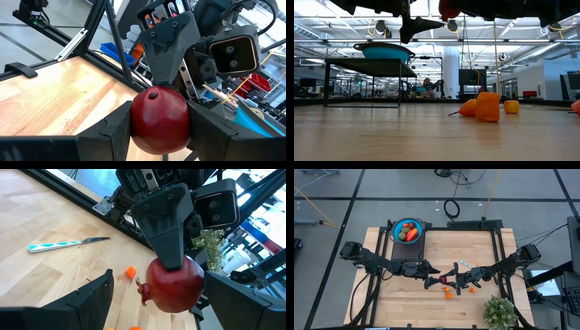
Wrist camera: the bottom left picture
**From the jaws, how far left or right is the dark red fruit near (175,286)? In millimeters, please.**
Roughly 12 mm right.

